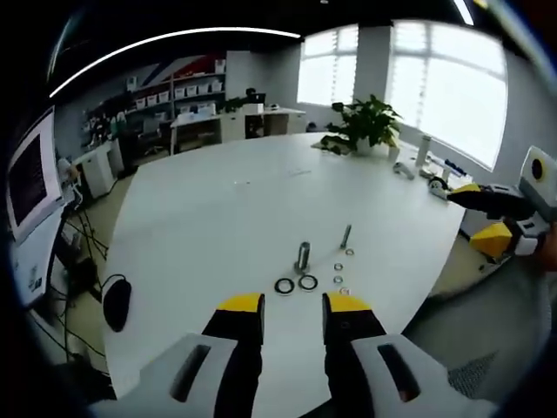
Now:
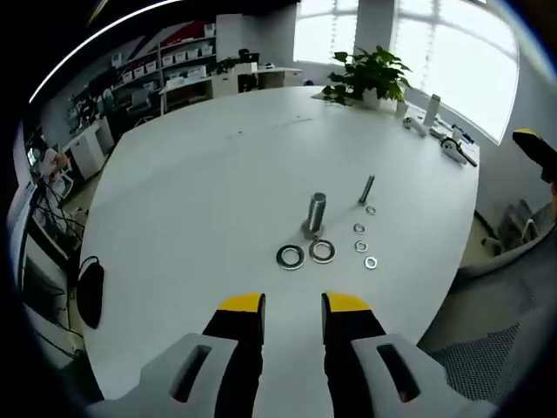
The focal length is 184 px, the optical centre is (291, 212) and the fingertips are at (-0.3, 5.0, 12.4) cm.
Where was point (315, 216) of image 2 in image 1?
[302, 258]
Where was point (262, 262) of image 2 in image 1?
[261, 288]
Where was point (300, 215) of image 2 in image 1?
[292, 257]
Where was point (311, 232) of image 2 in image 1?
[300, 269]
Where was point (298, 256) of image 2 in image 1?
[290, 286]
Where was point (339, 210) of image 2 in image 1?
[324, 252]
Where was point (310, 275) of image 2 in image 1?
[299, 300]
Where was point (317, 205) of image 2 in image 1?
[303, 251]
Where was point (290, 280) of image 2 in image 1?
[284, 304]
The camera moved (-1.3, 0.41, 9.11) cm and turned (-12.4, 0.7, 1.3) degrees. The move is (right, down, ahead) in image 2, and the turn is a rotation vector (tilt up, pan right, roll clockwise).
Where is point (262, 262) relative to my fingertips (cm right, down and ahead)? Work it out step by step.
Same point in image 1: (261, 288)
Lens distortion: too large to triangulate
Depth by eye ~ 22.5 cm
Right of the camera ~ -3.7 cm
Down from the camera ~ 6.4 cm
Offset = (right, down, depth) - fingertips = (-3.7, 6.4, 22.5) - (-0.3, 5.0, 12.4) = (-3.4, 1.4, 10.1) cm
Between the fingers? no
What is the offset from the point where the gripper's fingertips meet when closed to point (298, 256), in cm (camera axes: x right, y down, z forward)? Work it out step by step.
Same point in image 1: (290, 286)
Lens distortion: too large to triangulate
Depth by eye ~ 23.3 cm
Right of the camera ~ 0.9 cm
Down from the camera ~ 5.8 cm
Offset = (right, down, depth) - fingertips = (0.9, 5.8, 23.3) - (-0.3, 5.0, 12.4) = (1.2, 0.8, 10.9) cm
Between the fingers? no
